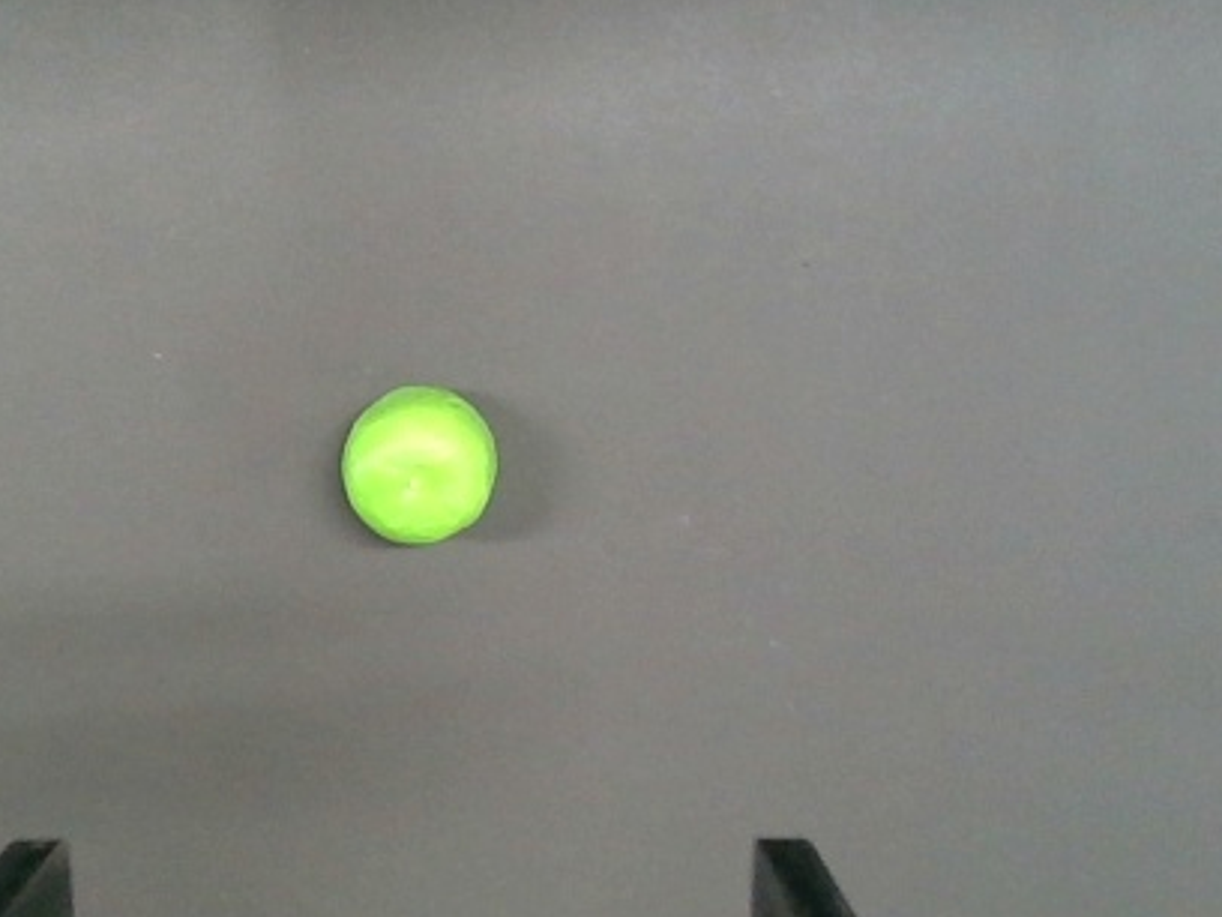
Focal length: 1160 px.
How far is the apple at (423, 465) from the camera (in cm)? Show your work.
Actual span ≈ 7.7 cm
Edge pixels: (339, 465), (498, 465)
Span in pixels = 498 - 339 = 159 px
Depth = focal length × actual span / span in pixels = 1160 × 7.7 / 159 = 56.2 cm
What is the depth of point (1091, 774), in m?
0.655
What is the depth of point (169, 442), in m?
0.621
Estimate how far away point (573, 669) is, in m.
0.645
